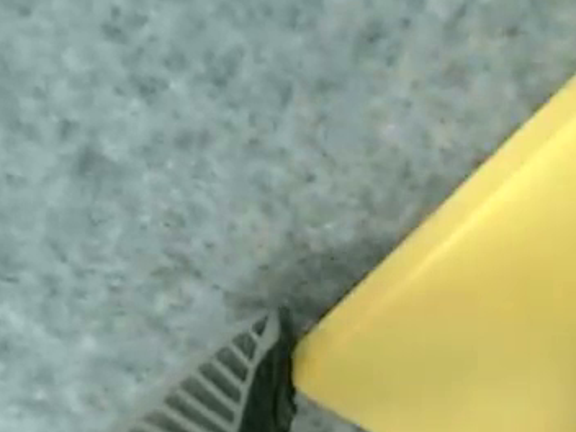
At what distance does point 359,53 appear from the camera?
0.09 m

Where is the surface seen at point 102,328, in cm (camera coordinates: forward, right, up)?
(12.3, -3.0, -1.8)

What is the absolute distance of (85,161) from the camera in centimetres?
10.8

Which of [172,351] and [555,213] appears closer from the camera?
[555,213]

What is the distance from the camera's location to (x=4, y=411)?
0.13 meters

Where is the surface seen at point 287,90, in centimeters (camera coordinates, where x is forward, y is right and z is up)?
(9.8, 0.0, 1.6)

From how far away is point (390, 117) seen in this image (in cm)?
9.7

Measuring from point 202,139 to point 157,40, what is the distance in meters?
0.01

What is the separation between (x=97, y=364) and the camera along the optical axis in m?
0.13

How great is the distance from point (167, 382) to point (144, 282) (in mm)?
18

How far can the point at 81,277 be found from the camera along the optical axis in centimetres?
11.9

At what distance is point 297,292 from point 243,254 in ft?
0.03

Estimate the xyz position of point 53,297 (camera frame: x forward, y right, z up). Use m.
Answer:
(0.122, -0.037, -0.013)

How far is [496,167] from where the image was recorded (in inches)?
3.82

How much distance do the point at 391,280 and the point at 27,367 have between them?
65mm

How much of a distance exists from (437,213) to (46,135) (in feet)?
0.18

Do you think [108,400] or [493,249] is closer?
[493,249]

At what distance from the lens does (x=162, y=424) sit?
0.317 feet

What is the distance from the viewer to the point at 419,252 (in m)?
0.10

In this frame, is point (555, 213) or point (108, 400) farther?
point (108, 400)

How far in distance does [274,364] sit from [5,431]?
5.6 centimetres
